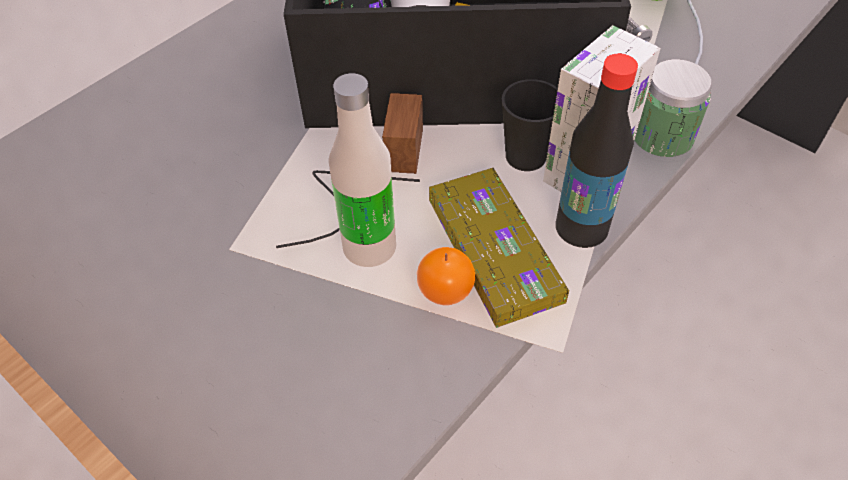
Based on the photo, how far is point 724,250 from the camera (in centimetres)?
200.6

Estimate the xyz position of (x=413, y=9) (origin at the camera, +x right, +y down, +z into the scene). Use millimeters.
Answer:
(-11, -252, 828)

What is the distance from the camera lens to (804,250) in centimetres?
200.2

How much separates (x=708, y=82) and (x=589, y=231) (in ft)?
0.750

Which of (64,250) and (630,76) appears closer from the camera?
(630,76)

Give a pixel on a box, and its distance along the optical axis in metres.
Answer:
(498, 247), 0.807 metres

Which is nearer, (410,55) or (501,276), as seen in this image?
(501,276)

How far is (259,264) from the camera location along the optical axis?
830 millimetres

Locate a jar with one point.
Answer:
(674, 108)

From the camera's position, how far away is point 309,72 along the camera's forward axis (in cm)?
88.9

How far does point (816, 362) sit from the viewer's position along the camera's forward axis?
1799mm

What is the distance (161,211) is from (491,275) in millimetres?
393

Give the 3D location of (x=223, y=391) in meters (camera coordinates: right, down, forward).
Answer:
(-0.195, 0.148, 0.737)

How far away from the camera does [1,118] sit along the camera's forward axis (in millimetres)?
2360

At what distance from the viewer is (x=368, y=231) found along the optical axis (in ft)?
2.547

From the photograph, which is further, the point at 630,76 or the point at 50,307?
the point at 50,307

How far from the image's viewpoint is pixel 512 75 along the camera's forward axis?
898 millimetres

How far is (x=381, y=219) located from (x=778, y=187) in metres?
1.727

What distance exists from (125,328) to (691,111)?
66.1 cm
